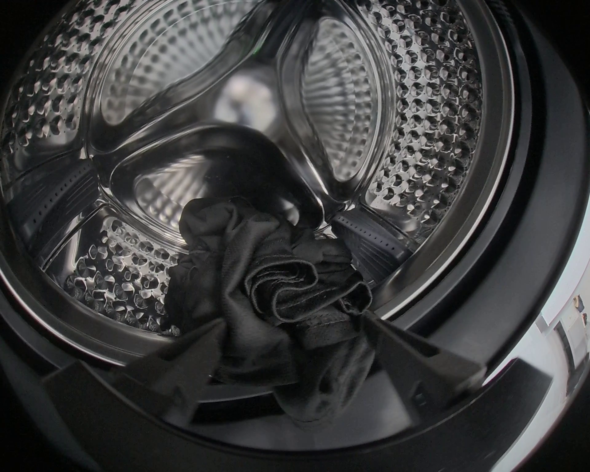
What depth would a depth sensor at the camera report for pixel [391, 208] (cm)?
24.0 cm

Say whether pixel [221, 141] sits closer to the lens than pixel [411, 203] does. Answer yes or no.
yes

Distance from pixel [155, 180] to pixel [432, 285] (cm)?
33.7 cm

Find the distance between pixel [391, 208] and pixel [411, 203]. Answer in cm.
3.5 cm

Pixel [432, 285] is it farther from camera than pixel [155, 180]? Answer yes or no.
no

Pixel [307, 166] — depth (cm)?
23.8 cm

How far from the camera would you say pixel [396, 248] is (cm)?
17.5 cm

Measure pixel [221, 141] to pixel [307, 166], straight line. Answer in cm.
13.0 cm

